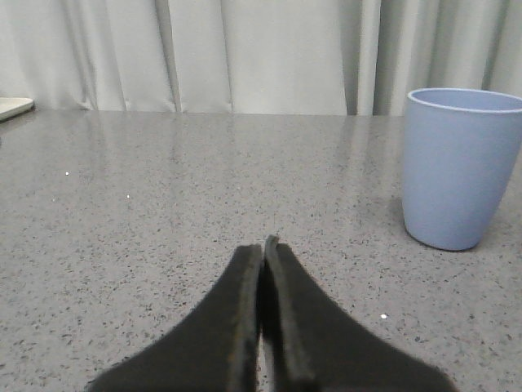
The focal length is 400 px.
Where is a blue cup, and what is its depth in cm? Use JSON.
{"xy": [462, 134], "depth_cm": 24.8}
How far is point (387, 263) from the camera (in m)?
0.278
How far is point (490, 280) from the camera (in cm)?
26.2
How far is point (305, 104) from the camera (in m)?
0.673
